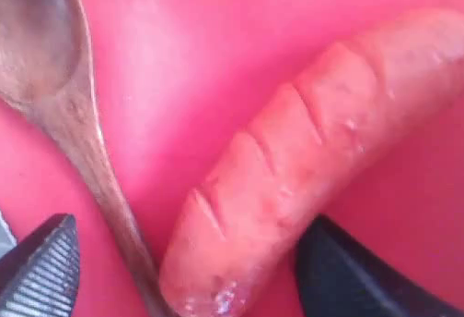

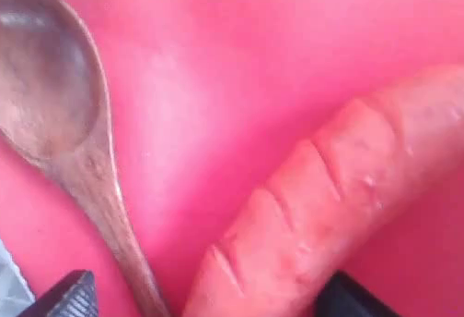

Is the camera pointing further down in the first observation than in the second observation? Yes
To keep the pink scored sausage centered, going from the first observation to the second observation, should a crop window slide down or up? Down
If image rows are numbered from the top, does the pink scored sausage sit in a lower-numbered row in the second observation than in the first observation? No
